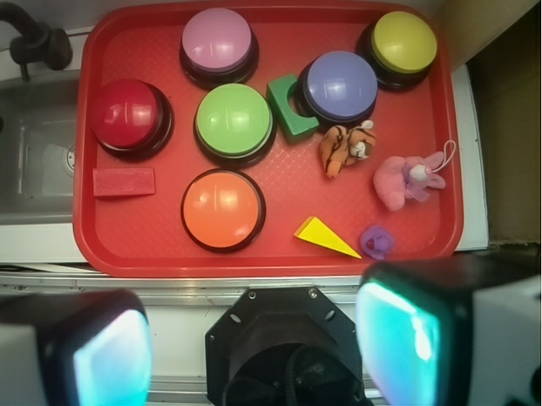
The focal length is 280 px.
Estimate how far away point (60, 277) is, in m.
0.29
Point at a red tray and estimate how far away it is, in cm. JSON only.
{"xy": [134, 237], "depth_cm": 29.1}
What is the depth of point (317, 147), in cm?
30.1
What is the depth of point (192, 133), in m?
0.30
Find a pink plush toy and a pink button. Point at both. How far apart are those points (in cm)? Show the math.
Pink plush toy: at (401, 178), depth: about 27.2 cm
Pink button: at (217, 35), depth: about 27.3 cm
Gap across the image: about 23.3 cm
Depth gap = 27.3 - 27.2 = 0.1 cm
Straight-line distance = sqrt(gap across the image^2 + depth gap^2) = sqrt(23.3^2 + 0.1^2) = 23.3 cm
